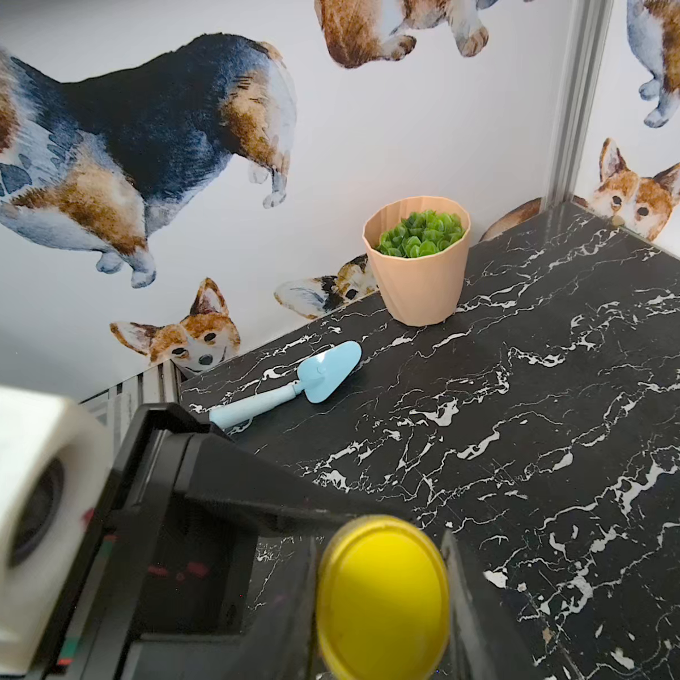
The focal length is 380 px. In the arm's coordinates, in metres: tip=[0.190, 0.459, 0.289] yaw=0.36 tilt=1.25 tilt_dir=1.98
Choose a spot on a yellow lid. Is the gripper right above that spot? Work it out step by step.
Yellow lid: at (381, 596)
Spot straight below the gripper: (389, 561)
Gap right in the picture ≈ 0.000 m
Gap up in the picture ≈ -0.009 m
Picture right, in the arm's axes = (cos(yaw), sin(yaw)) = (cos(0.36), sin(0.36)) = (0.936, 0.352)
Picture up, in the arm's axes = (-sin(yaw), cos(yaw)) = (-0.352, 0.936)
Move = gap right × picture right + gap up × picture up = 0.000 × (0.936, 0.352) + (-0.009) × (-0.352, 0.936) = (0.003, -0.008) m
Goal = tip + move = (0.190, 0.459) + (0.003, -0.008) = (0.193, 0.451) m
Length of the move = √(0.003² + (-0.008)²) = 0.009 m
Lined up (within 0.02 m)? 0.009 < 0.02, so yes
